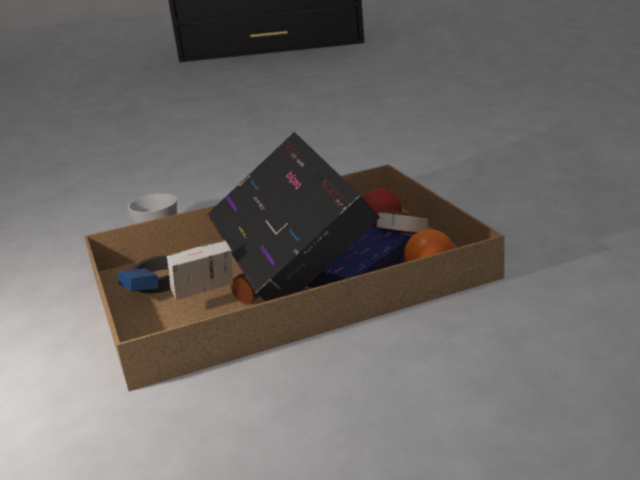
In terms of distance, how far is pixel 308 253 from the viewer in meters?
1.099

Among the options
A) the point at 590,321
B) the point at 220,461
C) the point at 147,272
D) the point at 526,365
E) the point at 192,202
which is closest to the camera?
the point at 220,461

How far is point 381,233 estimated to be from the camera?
1.304 metres

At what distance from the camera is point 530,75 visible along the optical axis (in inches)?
91.48

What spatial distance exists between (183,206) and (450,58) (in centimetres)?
138.2

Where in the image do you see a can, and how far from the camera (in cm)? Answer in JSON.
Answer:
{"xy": [401, 222], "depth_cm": 125.7}

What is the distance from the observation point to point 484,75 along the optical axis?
93.62 inches

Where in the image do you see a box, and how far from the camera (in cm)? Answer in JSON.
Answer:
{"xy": [290, 219], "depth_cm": 115.2}

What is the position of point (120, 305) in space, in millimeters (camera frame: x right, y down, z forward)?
(-328, 108, 1241)

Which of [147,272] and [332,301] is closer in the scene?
[332,301]

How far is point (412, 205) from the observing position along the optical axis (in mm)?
1447

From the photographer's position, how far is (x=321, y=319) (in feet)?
3.611

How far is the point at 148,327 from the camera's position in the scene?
1168 mm

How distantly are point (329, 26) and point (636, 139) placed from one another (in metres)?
1.557

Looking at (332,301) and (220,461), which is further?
(332,301)

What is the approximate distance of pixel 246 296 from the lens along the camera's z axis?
119.4 cm

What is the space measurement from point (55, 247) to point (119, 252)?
0.200 metres

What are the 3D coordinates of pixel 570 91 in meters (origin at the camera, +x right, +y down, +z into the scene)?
(0.704, -0.417, 2.124)

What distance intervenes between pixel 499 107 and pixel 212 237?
0.998 metres
